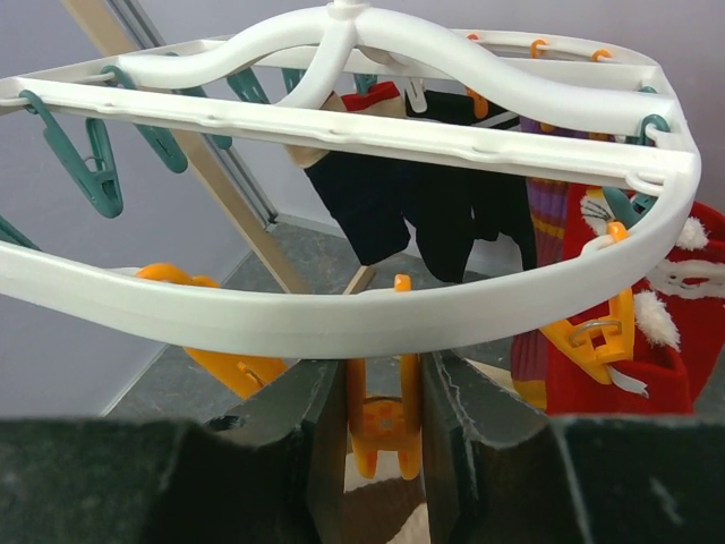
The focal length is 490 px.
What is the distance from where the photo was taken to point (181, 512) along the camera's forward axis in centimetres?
3.8

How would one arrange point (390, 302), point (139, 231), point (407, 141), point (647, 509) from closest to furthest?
point (647, 509)
point (390, 302)
point (407, 141)
point (139, 231)

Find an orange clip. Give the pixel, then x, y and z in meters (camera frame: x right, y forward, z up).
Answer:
[377,428], at (0.004, 0.125, -0.040)

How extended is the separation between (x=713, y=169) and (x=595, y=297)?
0.42 meters

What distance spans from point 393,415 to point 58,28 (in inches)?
33.60

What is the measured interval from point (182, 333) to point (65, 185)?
817mm

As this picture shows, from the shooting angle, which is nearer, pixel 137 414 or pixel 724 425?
pixel 724 425

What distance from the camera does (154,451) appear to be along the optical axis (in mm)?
34

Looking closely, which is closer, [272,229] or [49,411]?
[49,411]

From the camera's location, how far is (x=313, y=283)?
2.837 ft

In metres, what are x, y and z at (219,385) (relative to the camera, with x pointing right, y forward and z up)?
(-0.225, 0.789, -0.181)

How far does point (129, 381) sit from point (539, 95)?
2.835 feet

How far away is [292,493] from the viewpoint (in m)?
0.06

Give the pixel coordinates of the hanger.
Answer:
[366, 317]

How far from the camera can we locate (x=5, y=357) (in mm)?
782

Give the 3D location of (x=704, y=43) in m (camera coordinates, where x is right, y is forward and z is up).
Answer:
(0.270, 0.369, 0.181)

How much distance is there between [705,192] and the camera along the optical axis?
0.46m

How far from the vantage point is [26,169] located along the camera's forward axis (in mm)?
749

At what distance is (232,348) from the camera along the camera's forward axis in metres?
0.11
